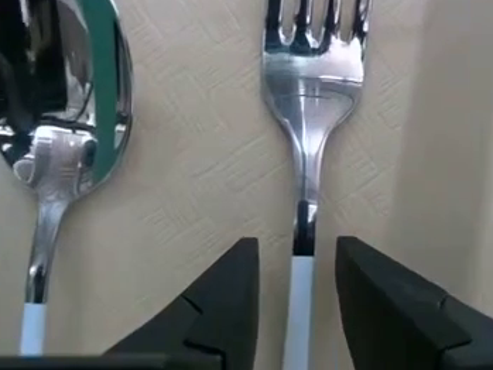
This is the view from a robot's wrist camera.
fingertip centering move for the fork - 0.2 cm to the right, then 4.8 cm up.
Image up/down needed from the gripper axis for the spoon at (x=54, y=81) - Up.
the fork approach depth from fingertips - 2.0 cm.
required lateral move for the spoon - Left.
